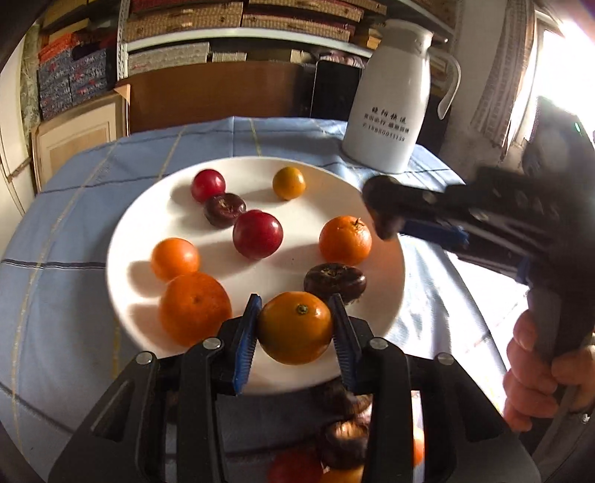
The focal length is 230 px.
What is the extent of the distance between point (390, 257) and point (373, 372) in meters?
0.138

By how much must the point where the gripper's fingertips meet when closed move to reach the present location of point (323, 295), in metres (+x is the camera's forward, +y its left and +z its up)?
(0.017, -0.019, 0.002)

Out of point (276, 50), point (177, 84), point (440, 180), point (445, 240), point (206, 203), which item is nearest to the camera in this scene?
point (445, 240)

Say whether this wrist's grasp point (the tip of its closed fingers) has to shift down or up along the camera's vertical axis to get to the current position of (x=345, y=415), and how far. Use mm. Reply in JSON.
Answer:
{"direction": "down", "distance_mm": 68}

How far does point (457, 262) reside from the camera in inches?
9.37

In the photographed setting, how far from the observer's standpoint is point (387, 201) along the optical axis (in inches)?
4.67

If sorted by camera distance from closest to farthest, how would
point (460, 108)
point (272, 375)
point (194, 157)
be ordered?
point (272, 375)
point (194, 157)
point (460, 108)

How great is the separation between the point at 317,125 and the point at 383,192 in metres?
0.457

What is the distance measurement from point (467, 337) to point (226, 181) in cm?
31.5

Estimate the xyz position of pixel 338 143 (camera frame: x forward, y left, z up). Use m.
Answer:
(0.439, -0.092, 0.212)

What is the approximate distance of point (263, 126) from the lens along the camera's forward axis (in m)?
0.456

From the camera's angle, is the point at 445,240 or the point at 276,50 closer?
the point at 445,240

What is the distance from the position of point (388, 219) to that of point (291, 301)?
0.077 m

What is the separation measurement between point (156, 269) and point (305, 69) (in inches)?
44.13

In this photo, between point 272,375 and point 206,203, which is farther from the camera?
point 206,203

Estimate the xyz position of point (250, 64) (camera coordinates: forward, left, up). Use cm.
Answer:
(78.0, 20.0, 81.1)

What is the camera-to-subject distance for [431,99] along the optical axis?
0.999m

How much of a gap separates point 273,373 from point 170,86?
3.687ft

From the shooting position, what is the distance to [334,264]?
0.167 meters

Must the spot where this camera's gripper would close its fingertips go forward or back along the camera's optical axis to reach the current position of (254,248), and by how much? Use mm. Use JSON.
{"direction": "forward", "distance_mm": 45}

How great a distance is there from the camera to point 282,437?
106mm

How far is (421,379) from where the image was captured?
0.062 m

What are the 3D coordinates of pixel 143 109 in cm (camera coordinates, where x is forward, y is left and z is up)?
(73.1, 68.1, 61.3)

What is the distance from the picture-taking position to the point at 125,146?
0.347 metres

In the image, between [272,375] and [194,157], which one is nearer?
[272,375]

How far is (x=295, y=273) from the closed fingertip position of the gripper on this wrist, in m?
0.061

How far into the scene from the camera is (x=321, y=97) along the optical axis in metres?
0.908
